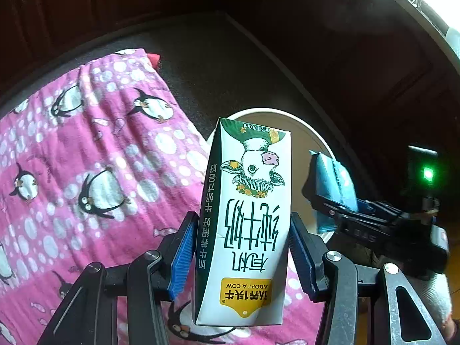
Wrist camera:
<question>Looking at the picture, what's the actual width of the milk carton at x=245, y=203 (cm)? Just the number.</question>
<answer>4.7</answer>
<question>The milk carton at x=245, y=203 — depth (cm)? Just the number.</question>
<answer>10.3</answer>
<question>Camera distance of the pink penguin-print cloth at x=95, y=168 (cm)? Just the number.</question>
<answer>16.5</answer>
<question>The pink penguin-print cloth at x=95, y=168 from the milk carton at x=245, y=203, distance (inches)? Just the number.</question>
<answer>6.4</answer>
